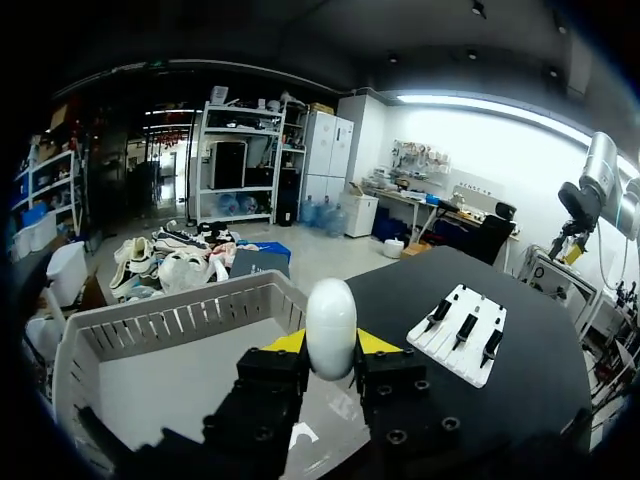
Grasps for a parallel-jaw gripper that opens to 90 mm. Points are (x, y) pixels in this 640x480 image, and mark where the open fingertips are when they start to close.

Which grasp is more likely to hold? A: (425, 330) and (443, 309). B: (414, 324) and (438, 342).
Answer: A

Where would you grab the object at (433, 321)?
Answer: [[429, 309], [447, 322]]

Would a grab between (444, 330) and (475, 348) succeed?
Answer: Yes

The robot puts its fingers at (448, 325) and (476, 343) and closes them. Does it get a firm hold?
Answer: Yes

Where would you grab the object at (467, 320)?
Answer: [[452, 329], [471, 341]]

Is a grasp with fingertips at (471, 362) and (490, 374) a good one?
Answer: No

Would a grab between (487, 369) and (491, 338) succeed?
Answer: Yes

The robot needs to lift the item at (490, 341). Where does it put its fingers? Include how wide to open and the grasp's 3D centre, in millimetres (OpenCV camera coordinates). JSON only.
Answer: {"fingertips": [[478, 346], [496, 357]], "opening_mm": 43, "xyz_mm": [258, 169, 257]}

